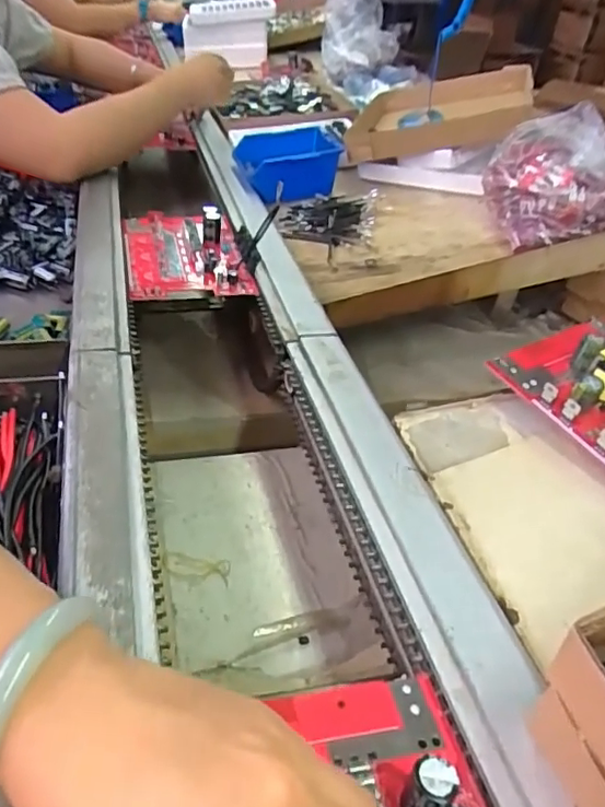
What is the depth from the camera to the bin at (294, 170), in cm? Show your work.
Edges: (232, 153), (342, 153)
Physical size across the line of sight: about 15.4 cm
Size in the image = 342 - 232 = 110 px
Focal length: about 610 px
Distance from the camera = focal length * physical size / size in the image = 610 * 15.4 / 110 = 85.4 cm
